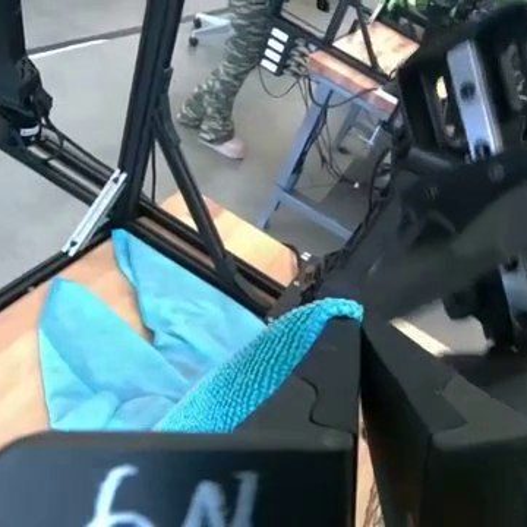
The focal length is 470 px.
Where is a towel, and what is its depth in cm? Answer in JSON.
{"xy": [119, 378], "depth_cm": 60.3}
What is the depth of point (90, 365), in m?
0.605
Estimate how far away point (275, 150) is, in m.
2.713
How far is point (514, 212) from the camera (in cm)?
13.7
